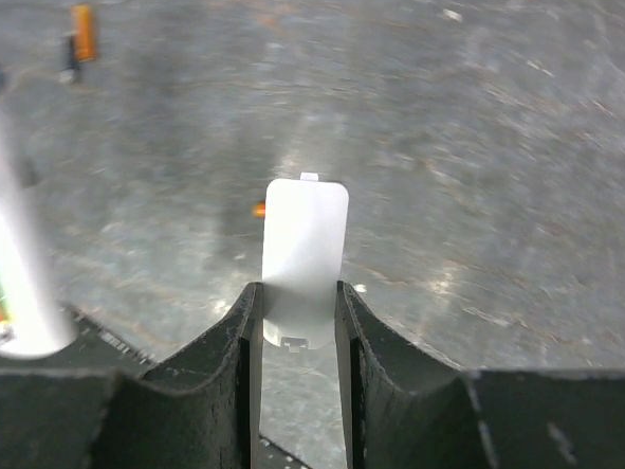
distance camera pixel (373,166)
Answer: around 30.6 cm
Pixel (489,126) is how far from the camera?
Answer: around 28.6 cm
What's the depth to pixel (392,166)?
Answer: around 30.3 cm
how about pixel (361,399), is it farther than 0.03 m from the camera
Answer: yes
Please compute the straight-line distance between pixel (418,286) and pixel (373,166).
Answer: around 9.4 cm
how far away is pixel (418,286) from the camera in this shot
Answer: around 30.4 cm
